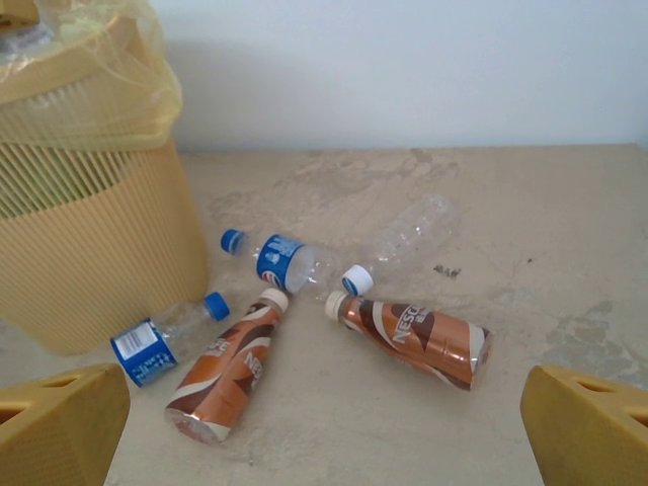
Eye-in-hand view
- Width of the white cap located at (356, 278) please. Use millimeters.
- 30mm.
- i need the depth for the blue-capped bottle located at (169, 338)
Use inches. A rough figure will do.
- 15in.
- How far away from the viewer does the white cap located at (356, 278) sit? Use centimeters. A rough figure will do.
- 42cm.
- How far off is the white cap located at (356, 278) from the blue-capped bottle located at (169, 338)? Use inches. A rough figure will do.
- 8in.
